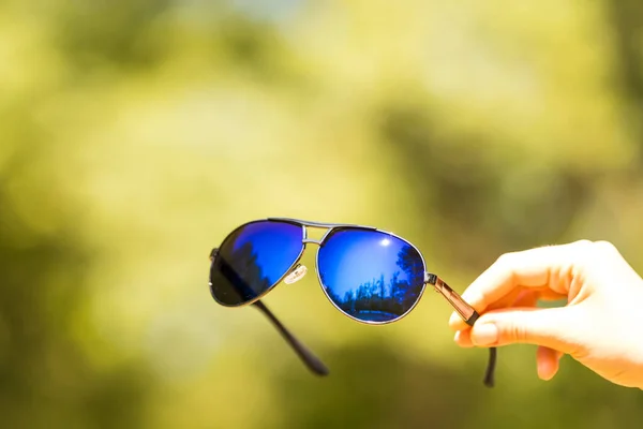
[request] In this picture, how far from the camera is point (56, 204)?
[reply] 0.727 metres
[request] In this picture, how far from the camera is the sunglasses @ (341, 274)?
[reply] 0.457 metres
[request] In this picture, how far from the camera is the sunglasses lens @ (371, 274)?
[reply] 0.446 metres
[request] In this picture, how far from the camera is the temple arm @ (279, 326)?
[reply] 0.532 metres
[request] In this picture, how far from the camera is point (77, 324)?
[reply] 0.714 metres
